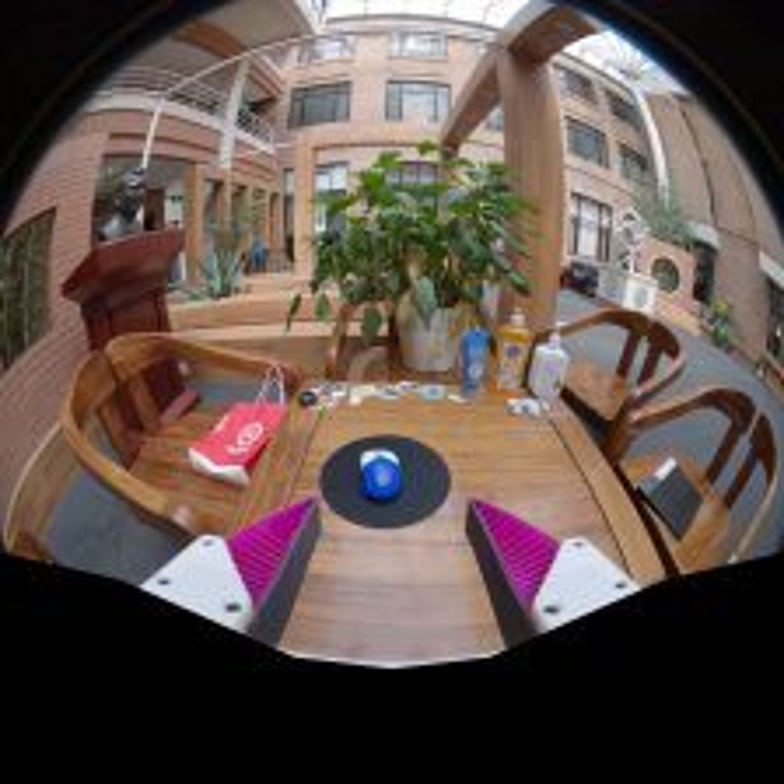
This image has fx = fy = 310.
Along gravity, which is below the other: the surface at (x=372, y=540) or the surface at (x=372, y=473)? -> the surface at (x=372, y=540)
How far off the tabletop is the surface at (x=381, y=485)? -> about 0.033 meters
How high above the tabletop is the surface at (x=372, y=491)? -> about 0.025 meters
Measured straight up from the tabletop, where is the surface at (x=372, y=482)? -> about 0.035 meters
